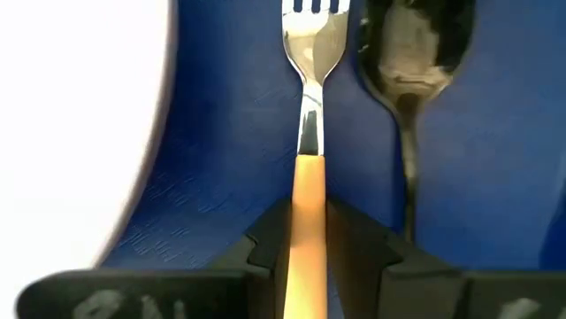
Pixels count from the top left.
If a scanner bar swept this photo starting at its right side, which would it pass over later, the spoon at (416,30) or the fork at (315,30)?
the fork
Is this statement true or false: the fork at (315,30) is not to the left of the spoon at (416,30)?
false
